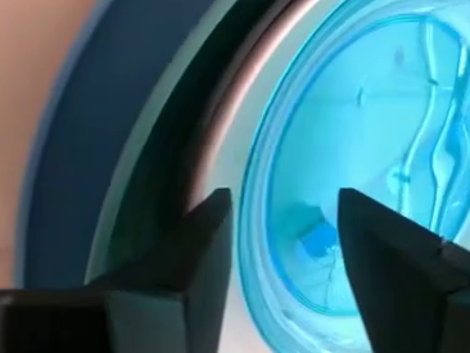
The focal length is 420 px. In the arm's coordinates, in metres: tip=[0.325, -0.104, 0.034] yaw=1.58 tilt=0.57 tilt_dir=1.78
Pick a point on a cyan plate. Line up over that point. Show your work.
Cyan plate: pixel (407, 118)
Spot straight below the gripper: (265, 187)
Gap right in the picture ≈ 0.067 m
Gap up in the picture ≈ 0.011 m
Picture right, in the arm's axes = (cos(yaw), sin(yaw)) = (cos(1.58), sin(1.58)) = (-0.009, 1.000)
Picture up, in the arm's axes = (-sin(yaw), cos(yaw)) = (-1.000, -0.009)
Move = gap right × picture right + gap up × picture up = 0.067 × (-0.009, 1.000) + 0.011 × (-1.000, -0.009) = (-0.012, 0.067) m
New position = tip + move = (0.325, -0.104) + (-0.012, 0.067) = (0.313, -0.037) m
Length of the move = √((-0.012)² + 0.067²) = 0.068 m
Lined up before moving (within 0.02 m)? 0.068 ≥ 0.02, so no
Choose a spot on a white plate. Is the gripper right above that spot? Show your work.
White plate: pixel (244, 109)
Spot straight below the gripper: (265, 187)
Gap right in the picture ≈ -0.013 m
Gap up in the picture ≈ 0.025 m
Picture right, in the arm's axes = (cos(yaw), sin(yaw)) = (cos(1.58), sin(1.58)) = (-0.009, 1.000)
Picture up, in the arm's axes = (-sin(yaw), cos(yaw)) = (-1.000, -0.009)
Move = gap right × picture right + gap up × picture up = -0.013 × (-0.009, 1.000) + 0.025 × (-1.000, -0.009) = (-0.025, -0.013) m
New position = tip + move = (0.325, -0.104) + (-0.025, -0.013) = (0.300, -0.117) m
Length of the move = √((-0.025)² + (-0.013)²) = 0.028 m
Lined up (within 0.02 m)? 0.028 ≥ 0.02, so no
